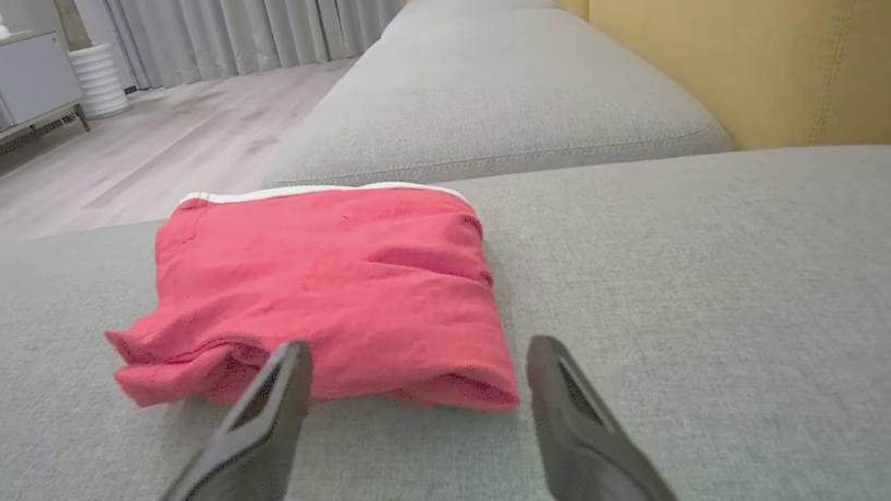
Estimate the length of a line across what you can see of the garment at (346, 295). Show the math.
Physical size ≈ 14.9 cm
Opposite edges: (158, 293), (493, 297)
Apparent size = √((493 − 158)² + (297 − 293)²) = 335 px
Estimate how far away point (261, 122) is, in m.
2.35
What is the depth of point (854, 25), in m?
0.45
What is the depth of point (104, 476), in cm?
21.0
